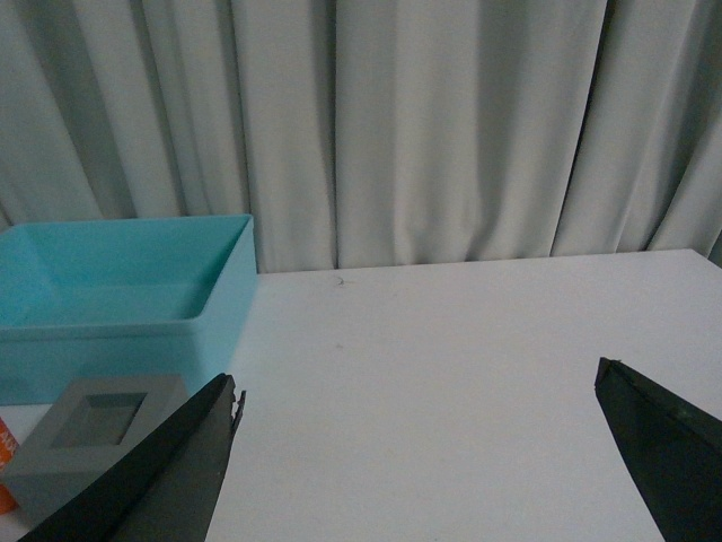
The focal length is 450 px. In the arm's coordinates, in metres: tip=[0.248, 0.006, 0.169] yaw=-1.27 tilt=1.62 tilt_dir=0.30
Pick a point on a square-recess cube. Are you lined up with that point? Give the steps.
Square-recess cube: pixel (96, 434)
Spot straight below the gripper: below the image
Offset right in the image ≈ -0.215 m
Offset up in the image ≈ 0.164 m
Image right, in the arm's axes = (cos(yaw), sin(yaw)) = (cos(-1.27), sin(-1.27)) = (0.296, -0.955)
Image up, in the arm's axes = (-sin(yaw), cos(yaw)) = (0.955, 0.296)
Move = offset right × image right + offset up × image up = -0.215 × (0.296, -0.955) + 0.164 × (0.955, 0.296) = (0.093, 0.254) m
Target = tip + move = (0.248, 0.006) + (0.093, 0.254) = (0.341, 0.260) m
Length of the move = √(0.093² + 0.254²) = 0.270 m
Lined up (within 0.02 m)? 0.270 ≥ 0.02, so no
